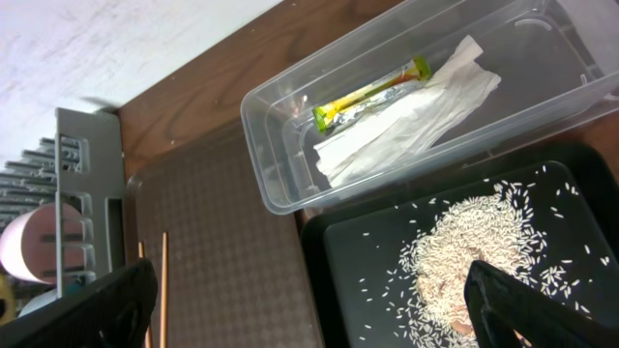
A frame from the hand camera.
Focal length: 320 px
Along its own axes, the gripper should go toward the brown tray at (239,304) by 87 millimetres to the left and 247 millimetres down.
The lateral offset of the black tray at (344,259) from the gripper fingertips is 41 millimetres to the right.
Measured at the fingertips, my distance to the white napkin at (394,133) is 275 millimetres.
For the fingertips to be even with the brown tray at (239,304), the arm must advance 219 millimetres.
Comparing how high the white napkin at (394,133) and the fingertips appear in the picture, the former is higher.
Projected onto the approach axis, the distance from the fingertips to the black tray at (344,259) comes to 211 millimetres.
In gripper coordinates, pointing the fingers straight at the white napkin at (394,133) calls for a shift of 93 millimetres to the right and 32 millimetres down.
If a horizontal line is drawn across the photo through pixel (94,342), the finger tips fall above it.
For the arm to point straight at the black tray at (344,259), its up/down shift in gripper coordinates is 165 millimetres down.
